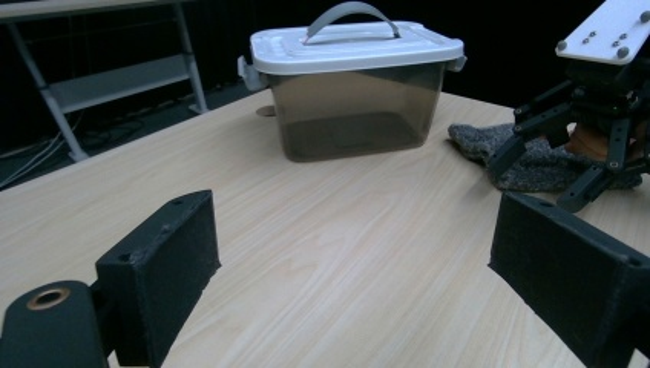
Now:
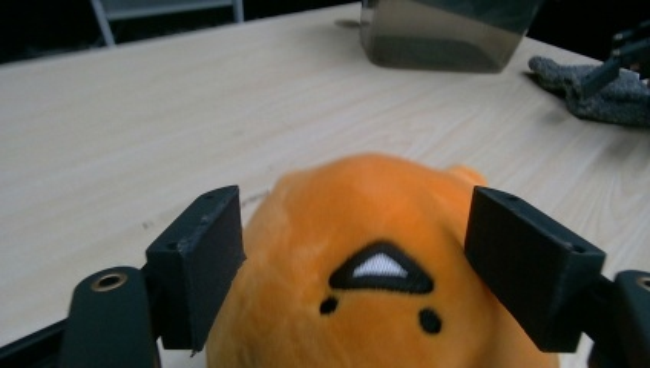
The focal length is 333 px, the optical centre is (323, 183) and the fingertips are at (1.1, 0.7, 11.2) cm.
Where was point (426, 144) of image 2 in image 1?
[333, 264]
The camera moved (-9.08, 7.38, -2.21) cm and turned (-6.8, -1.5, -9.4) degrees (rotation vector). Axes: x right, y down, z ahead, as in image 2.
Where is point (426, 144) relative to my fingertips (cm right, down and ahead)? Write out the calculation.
Match in image 1: (333, 264)
Lens distortion: small
Corrected for the turn = (333, 264) rotated by (6.8, 1.5, 9.4) degrees = (331, 225)
Disparity in x = 331 − 426 = -95 px
Pixels from centre = 331 − 323 = 8 px
Depth = (focal length × move right − pixels from centre × move ahead) / disparity = (333 × (-9.08) − 8 × (-2.21)) / (-95) = (-3023.64 − (-17.68)) / (-95) = -3005.96 / (-95) = 31.6 cm
Right of the camera = (x − centre x) × depth / focal length = (426 − 323) × 31.6 / 333 = 9.8 cm
Down from the camera = (y − centre y) × depth / focal length = (144 − 183) × 31.6 / 333 = -3.7 cm
From the fingertips = (right, down, depth) − fingertips = (9.8, -3.7, 31.6) − (1.1, 0.7, 11.2) = (8.7, -4.4, 20.4) cm
Between the fingers? no
